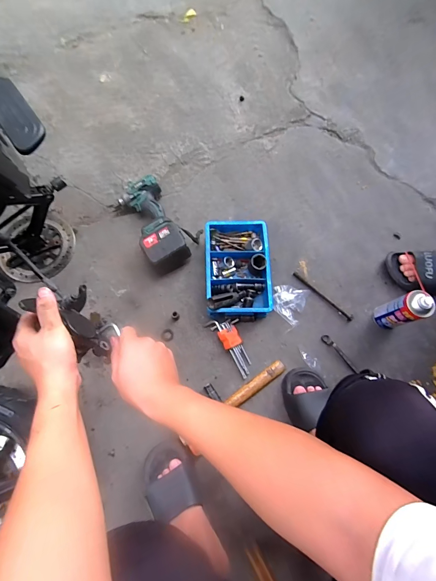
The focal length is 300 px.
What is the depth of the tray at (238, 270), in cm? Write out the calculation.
Opposite edges: (238, 220), (238, 318)
Real size across the line of sight ≈ 27.1 cm
Apparent size = 318 - 220 = 98 px
Depth = focal length × real size / apparent size = 300 × 27.1 / 98 = 83.0 cm
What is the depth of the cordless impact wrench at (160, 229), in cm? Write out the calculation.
Opposite edges: (131, 182), (174, 269)
Real size across the line of sight ≈ 28.0 cm
Apparent size = √((174 - 131)² + (269 - 182)²) = 97 px
Depth = focal length × real size / apparent size = 300 × 28.0 / 97 = 86.6 cm
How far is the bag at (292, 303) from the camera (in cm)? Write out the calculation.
Opposite edges: (291, 286), (291, 326)
Real size across the line of sight ≈ 10.9 cm
Apparent size = 326 - 286 = 40 px
Depth = focal length × real size / apparent size = 300 × 10.9 / 40 = 81.8 cm
